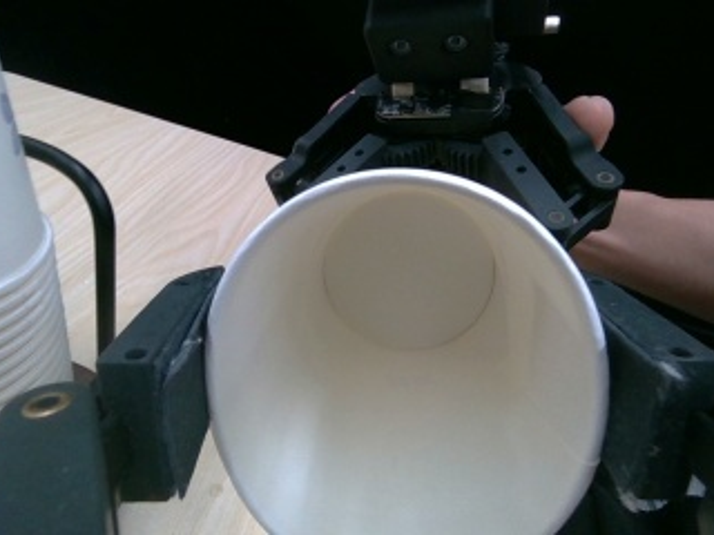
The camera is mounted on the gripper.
Distance between the spot at pixel (355,152) and the cup located at (400,368) please
Answer in a sentence.
The Euclidean distance from the spot at pixel (355,152) to the cup located at (400,368) measures 9.6 cm.
Let me know the depth of the spot at pixel (355,152). Answer in a sentence.
From the viewpoint of this photo, the spot at pixel (355,152) is 19.1 cm away.
How much distance separates the camera from the spot at pixel (536,114)? Answer in a sentence.
Measured from the camera, the spot at pixel (536,114) is 18.4 cm away.
How far is the spot at pixel (404,471) located from the spot at pixel (110,306)? Answer in a sentence.
Going straight from the spot at pixel (404,471) to the spot at pixel (110,306) covers 12.7 cm.
What's the distance from my viewpoint to the cup located at (400,368)? Answer in a sentence.
Looking through the camera, the cup located at (400,368) is about 12.9 cm away.
Tell me the distance between the spot at pixel (536,114) and the spot at pixel (672,232). Answer in a sentence.
The Euclidean distance from the spot at pixel (536,114) to the spot at pixel (672,232) measures 19.4 cm.
What is the distance between the camera and the spot at pixel (500,85)? Answer in a sentence.
The distance between the lens and the spot at pixel (500,85) is 19.1 cm.
